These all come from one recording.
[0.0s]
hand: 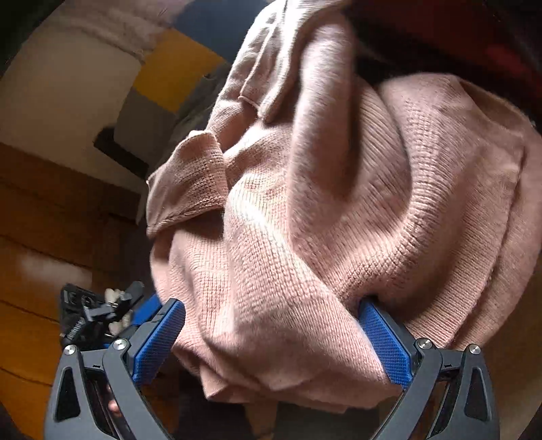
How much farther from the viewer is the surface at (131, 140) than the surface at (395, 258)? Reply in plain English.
How much farther the surface at (131, 140) is than the surface at (395, 258) from the camera: 0.746 meters.

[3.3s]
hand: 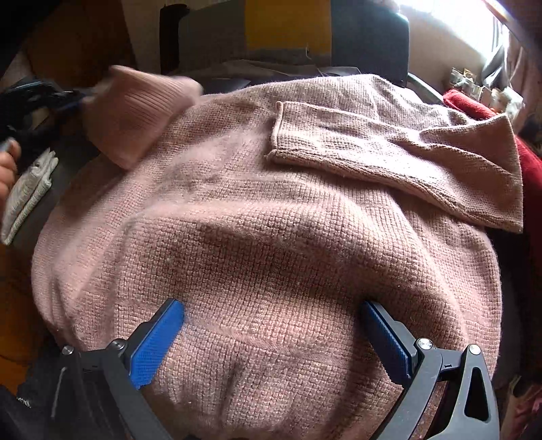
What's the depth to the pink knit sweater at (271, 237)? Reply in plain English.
The estimated depth of the pink knit sweater at (271, 237) from the camera is 0.095 meters.

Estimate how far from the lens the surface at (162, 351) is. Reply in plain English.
From where the picture was taken, the surface at (162, 351) is about 0.073 meters away.

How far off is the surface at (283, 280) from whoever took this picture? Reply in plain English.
The camera is separated from the surface at (283, 280) by 0.098 meters.

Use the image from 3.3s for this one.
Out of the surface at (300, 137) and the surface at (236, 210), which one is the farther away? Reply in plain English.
Ranking the surface at (300, 137) and the surface at (236, 210) by depth, the farther comes out as the surface at (300, 137).

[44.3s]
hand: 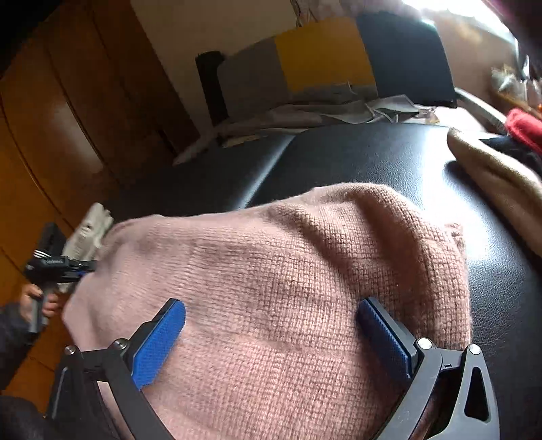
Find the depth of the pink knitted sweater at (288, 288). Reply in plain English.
Measured from the camera, the pink knitted sweater at (288, 288) is 0.123 meters away.

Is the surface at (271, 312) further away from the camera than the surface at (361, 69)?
no

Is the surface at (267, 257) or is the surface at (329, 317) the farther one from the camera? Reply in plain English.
From the camera's viewpoint, the farther of the surface at (267, 257) and the surface at (329, 317) is the surface at (267, 257).

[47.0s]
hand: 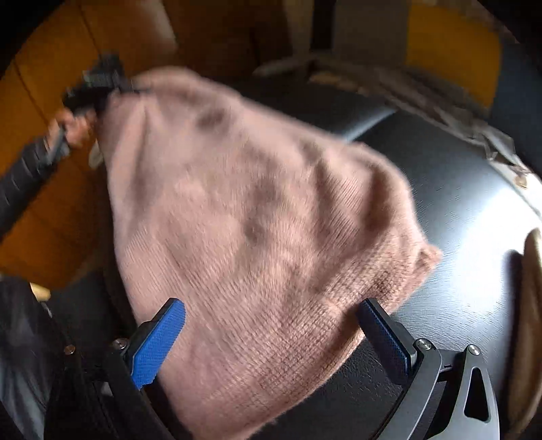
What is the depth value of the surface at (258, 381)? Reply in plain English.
Looking through the camera, the surface at (258, 381) is about 0.092 meters away.

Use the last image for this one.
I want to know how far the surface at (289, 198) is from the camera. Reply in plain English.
Looking through the camera, the surface at (289, 198) is about 0.153 meters away.

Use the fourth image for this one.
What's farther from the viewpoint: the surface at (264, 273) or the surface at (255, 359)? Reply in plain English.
Between the surface at (264, 273) and the surface at (255, 359), the object deeper in the scene is the surface at (264, 273).

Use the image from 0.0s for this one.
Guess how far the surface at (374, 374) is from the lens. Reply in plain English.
Measured from the camera, the surface at (374, 374) is 0.073 meters away.

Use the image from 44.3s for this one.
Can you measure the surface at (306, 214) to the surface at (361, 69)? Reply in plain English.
Between the surface at (306, 214) and the surface at (361, 69), the distance is 0.832 meters.

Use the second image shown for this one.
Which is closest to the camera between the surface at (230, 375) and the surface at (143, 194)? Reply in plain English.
Between the surface at (230, 375) and the surface at (143, 194), the lens is nearest to the surface at (230, 375).

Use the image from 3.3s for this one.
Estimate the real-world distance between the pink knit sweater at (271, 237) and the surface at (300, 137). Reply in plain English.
The actual distance between the pink knit sweater at (271, 237) and the surface at (300, 137) is close to 0.081 meters.

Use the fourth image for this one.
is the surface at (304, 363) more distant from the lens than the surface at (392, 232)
no

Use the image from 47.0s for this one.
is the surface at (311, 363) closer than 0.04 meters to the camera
no

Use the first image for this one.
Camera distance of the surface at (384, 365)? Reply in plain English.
The depth of the surface at (384, 365) is 0.071 meters.

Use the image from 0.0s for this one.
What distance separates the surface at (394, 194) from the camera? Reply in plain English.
The surface at (394, 194) lies at roughly 0.087 meters from the camera.

